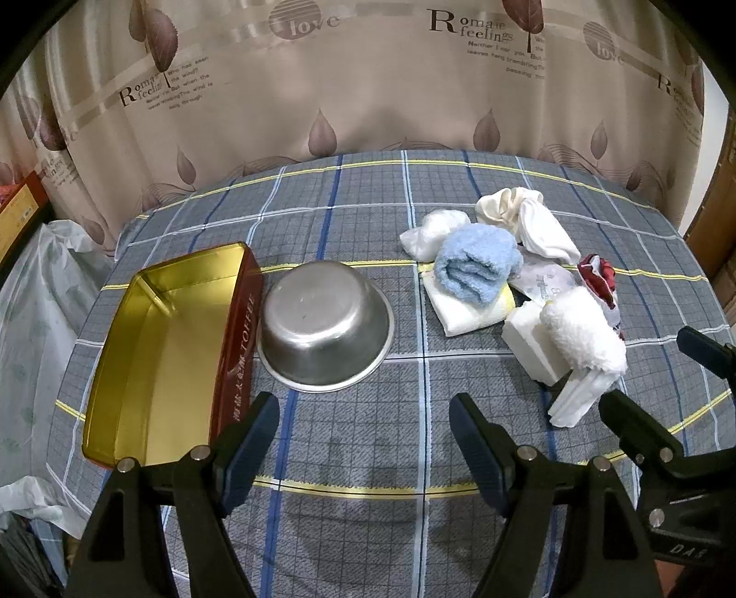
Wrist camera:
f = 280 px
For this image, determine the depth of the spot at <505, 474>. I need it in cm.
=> Roughly 6.3 cm
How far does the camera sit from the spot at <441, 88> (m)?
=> Roughly 0.318 m
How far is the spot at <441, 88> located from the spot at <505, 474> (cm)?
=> Roughly 47.8 cm
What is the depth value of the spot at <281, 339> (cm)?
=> Roughly 20.4 cm
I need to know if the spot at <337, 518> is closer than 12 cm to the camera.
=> No
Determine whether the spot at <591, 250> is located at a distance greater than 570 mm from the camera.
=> No
